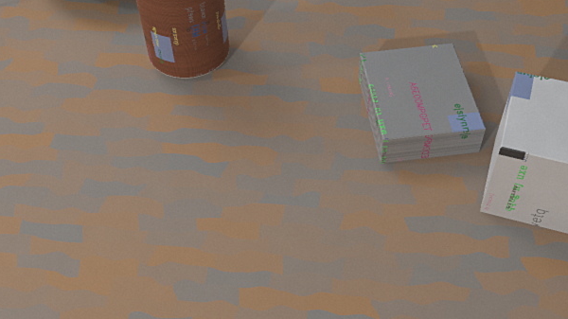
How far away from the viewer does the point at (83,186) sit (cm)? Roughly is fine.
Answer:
54
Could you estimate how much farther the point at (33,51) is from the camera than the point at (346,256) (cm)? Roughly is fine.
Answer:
13
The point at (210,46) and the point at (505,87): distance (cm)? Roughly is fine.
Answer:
23
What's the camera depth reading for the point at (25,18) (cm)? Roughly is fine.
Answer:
66
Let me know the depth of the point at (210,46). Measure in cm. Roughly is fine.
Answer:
59
